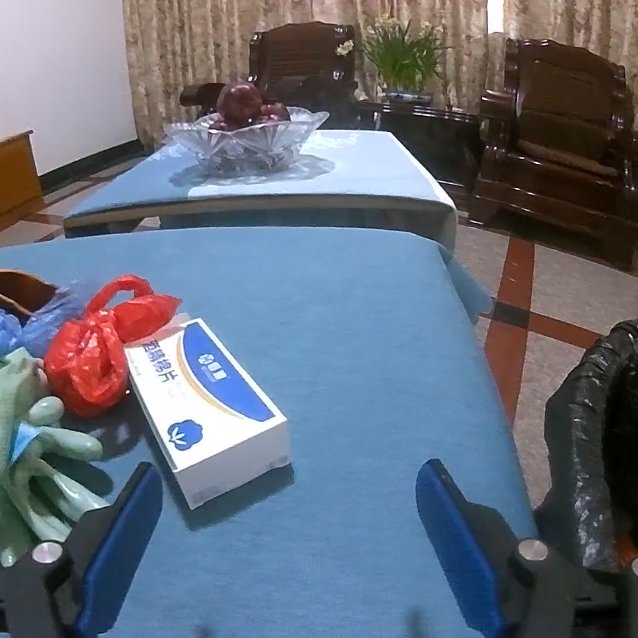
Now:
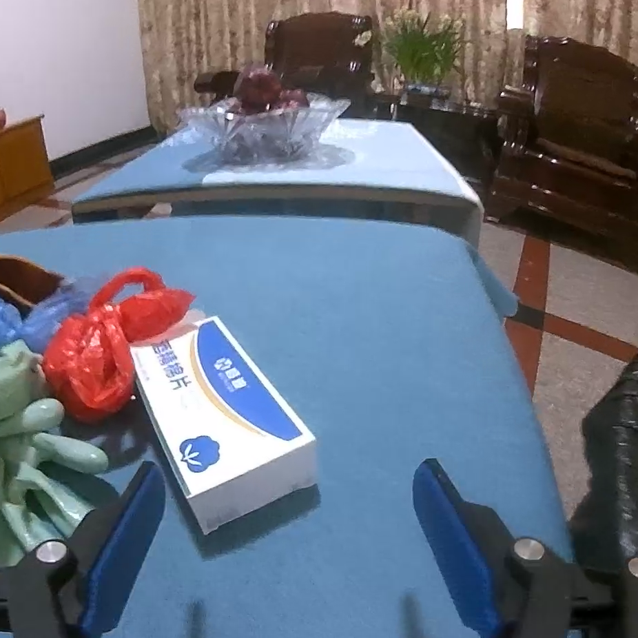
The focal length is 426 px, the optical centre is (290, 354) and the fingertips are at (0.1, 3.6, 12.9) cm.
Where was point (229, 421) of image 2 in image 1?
[211, 407]
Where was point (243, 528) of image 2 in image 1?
[225, 503]
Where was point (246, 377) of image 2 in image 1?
[226, 370]
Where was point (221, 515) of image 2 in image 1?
[206, 490]
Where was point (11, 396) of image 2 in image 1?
[17, 400]
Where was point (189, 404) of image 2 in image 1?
[176, 393]
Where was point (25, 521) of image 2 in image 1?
[30, 505]
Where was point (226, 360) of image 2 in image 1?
[208, 355]
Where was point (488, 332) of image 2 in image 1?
[454, 326]
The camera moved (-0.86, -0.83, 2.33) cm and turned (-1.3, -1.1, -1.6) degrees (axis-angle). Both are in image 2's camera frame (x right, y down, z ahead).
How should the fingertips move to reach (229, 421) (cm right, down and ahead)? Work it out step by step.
Match in image 1: (211, 407)
Lens distortion: small
Corrected for the turn = (211, 407) rotated by (1.3, 1.1, 1.6) degrees = (218, 395)
Disparity in y = 395 - 421 = -26 px
Pixels from centre = 395 - 354 = 41 px
Depth = (focal length · move down - pixels from centre · move ahead) / disparity = (426 · (-0.83) - 41 · 2.33) / (-26) = (-353.58 - 95.53) / (-26) = -449.11 / (-26) = 17.3 cm
Right of the camera = (x - centre x) · depth / focal length = (229 - 290) · 17.3 / 426 = -2.5 cm
Down from the camera = (y - centre y) · depth / focal length = (421 - 354) · 17.3 / 426 = 2.7 cm
From the fingertips = (right, down, depth) - fingertips = (-2.5, 2.7, 17.3) - (0.1, 3.6, 12.9) = (-2.6, -0.9, 4.4) cm
Between the fingers? no
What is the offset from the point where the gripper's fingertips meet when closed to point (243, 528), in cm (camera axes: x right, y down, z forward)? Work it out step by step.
Match in image 1: (225, 503)
Lens distortion: too large to triangulate
Depth ≈ 16.7 cm
Right of the camera ≈ -2.0 cm
Down from the camera ≈ 7.3 cm
From the fingertips = (right, down, depth) - fingertips = (-2.0, 7.3, 16.7) - (0.1, 3.6, 12.9) = (-2.1, 3.7, 3.8) cm
Between the fingers? no
